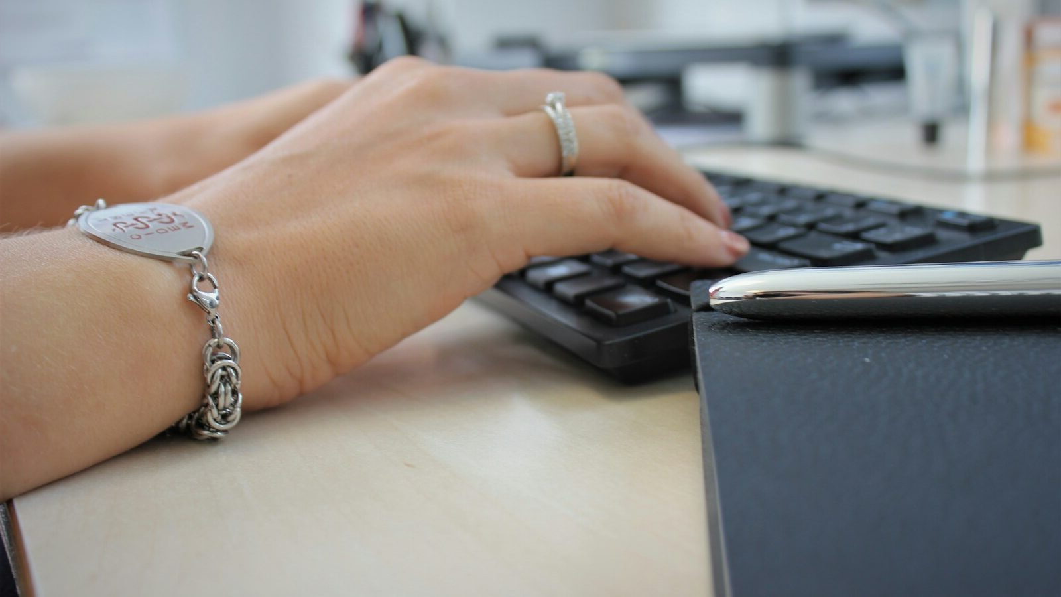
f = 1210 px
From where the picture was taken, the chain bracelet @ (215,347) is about 296 millimetres away.
